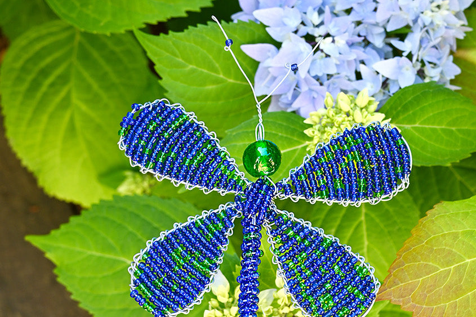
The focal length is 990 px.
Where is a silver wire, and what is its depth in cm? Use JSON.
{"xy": [251, 85], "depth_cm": 53.9}
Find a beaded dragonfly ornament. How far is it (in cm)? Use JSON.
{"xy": [253, 201], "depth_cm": 47.7}
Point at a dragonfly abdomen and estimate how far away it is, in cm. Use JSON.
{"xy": [249, 292], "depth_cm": 46.5}
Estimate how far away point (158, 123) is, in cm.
48.2
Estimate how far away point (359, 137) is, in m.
0.480
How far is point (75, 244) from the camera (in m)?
0.570
